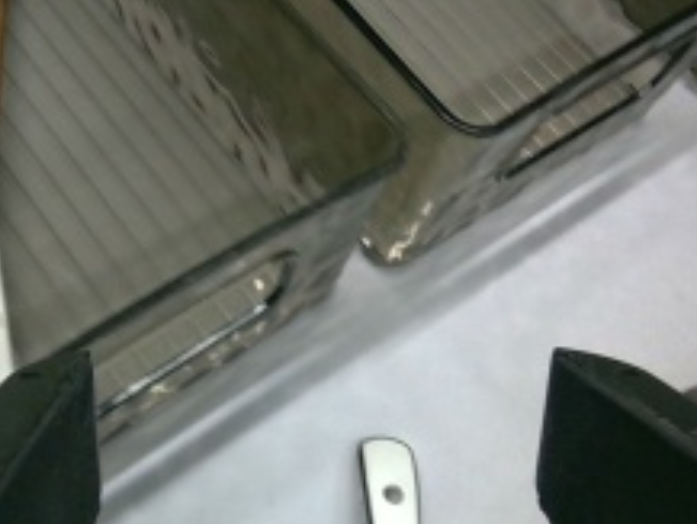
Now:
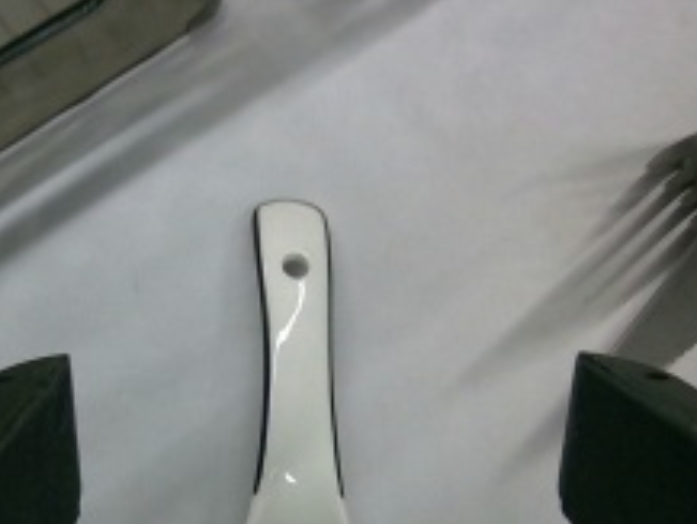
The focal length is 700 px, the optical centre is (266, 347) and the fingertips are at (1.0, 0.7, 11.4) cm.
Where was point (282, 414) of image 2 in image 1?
out of view
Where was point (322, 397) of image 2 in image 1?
out of view
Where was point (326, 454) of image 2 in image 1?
out of view
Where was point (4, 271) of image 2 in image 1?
[173, 487]
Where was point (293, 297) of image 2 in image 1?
[392, 518]
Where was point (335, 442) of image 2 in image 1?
out of view
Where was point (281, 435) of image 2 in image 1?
out of view
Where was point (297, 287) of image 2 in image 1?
[394, 511]
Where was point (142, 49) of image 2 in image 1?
[279, 323]
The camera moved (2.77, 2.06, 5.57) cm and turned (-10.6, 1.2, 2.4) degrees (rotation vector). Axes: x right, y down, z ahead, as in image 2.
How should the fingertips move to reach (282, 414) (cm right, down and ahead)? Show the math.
In image 1: out of view, so can't triangulate
Depth by eye ≈ 14.7 cm
Right of the camera = (x - centre x) × depth / focal length = (282 - 266) × 14.7 / 700 = 0.3 cm
Down from the camera = (y - centre y) × depth / focal length = (414 - 347) × 14.7 / 700 = 1.4 cm
Offset = (right, down, depth) - fingertips = (0.3, 1.4, 14.7) - (1.0, 0.7, 11.4) = (-0.7, 0.7, 3.3) cm
Between the fingers? no
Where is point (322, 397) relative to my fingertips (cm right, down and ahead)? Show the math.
In image 1: out of view, so can't triangulate
Depth by eye ≈ 15.0 cm
Right of the camera = (x - centre x) × depth / focal length = (322 - 266) × 15.0 / 700 = 1.2 cm
Down from the camera = (y - centre y) × depth / focal length = (397 - 347) × 15.0 / 700 = 1.1 cm
Offset = (right, down, depth) - fingertips = (1.2, 1.1, 15.0) - (1.0, 0.7, 11.4) = (0.2, 0.4, 3.6) cm
Between the fingers? no
